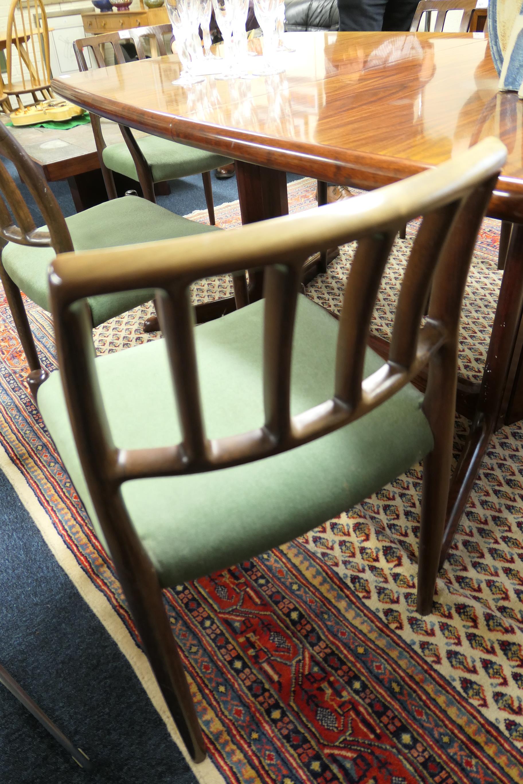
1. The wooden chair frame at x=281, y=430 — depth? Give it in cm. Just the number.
71.8
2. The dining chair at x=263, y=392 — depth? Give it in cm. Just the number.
75.2
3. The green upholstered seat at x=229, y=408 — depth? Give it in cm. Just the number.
94.6
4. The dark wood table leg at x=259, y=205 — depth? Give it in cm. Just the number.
164.5
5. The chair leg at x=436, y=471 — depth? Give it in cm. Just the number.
99.8
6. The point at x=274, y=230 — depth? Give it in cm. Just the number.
59.0
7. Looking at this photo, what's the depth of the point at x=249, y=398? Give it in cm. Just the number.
96.2
